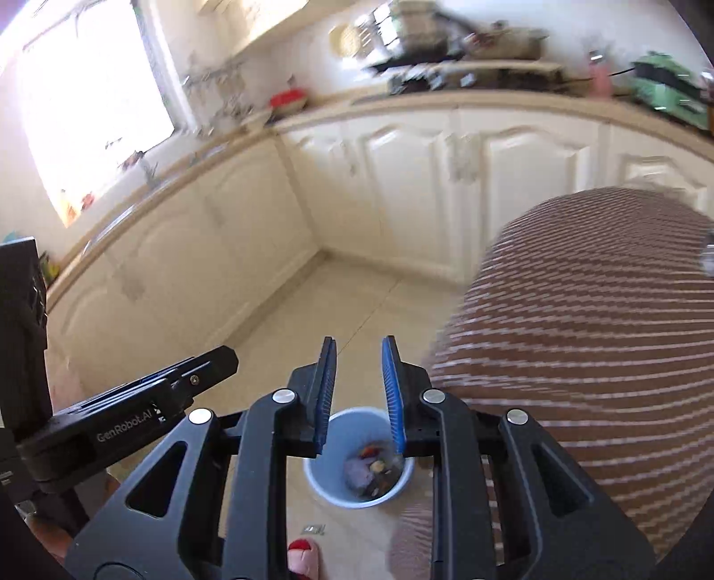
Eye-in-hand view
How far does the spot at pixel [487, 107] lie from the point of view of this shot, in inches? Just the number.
21.1
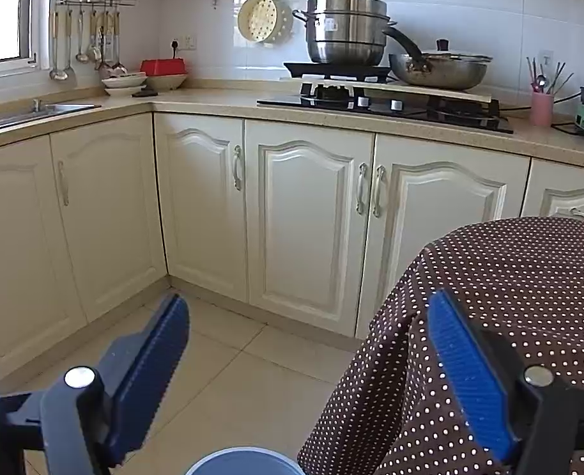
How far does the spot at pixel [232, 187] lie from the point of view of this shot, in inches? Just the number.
49.1
